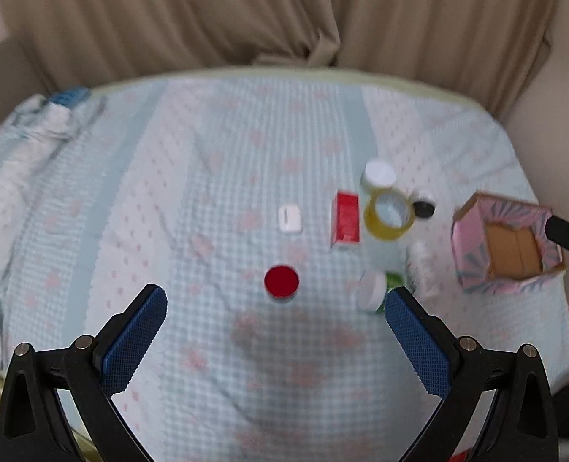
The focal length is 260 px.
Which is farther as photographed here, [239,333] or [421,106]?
[421,106]

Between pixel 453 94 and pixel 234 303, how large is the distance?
3.502ft

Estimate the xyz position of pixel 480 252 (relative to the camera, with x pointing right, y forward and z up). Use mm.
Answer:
(373, 389, -46)

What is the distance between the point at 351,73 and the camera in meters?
0.759

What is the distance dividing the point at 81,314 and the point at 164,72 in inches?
35.85

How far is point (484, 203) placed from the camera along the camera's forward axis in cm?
43.3

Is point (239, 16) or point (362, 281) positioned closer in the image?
point (362, 281)

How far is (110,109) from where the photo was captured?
653mm

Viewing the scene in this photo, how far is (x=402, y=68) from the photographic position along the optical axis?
0.753 metres

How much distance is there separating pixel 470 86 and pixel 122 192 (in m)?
1.305

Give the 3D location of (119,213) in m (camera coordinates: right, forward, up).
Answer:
(-0.363, 0.485, 0.034)

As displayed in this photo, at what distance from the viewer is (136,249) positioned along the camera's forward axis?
452mm

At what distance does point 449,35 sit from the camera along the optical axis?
23.25 inches

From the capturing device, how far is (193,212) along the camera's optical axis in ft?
1.622

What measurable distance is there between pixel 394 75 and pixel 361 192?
0.627 meters

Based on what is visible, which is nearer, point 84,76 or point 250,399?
point 250,399

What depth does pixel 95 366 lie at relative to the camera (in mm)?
57

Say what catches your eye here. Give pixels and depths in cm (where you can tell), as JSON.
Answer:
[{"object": "blue checked bed cover", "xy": [192, 191], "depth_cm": 51.7}, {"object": "bunched blue quilt", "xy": [36, 124]}, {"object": "round red-lidded tin", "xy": [281, 282], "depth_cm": 41.1}, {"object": "pink box", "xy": [505, 246]}, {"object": "black-lidded jar", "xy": [424, 205], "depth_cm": 48.1}, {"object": "red box", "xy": [346, 217], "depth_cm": 46.2}]
